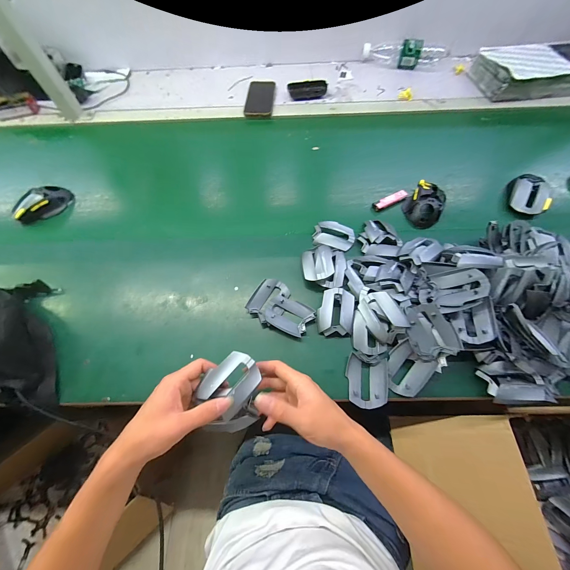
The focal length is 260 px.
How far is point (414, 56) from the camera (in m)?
0.739
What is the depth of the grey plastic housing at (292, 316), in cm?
44.4
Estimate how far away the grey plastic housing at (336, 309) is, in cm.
44.1
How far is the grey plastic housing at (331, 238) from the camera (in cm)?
50.1
